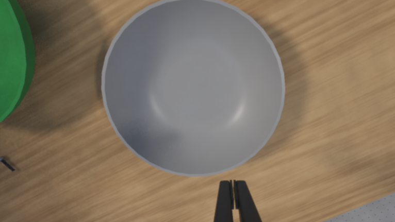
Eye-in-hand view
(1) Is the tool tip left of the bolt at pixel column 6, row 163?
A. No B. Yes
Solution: A
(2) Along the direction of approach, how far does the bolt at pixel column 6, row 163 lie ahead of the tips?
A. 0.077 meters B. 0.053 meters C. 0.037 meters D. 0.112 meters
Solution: D
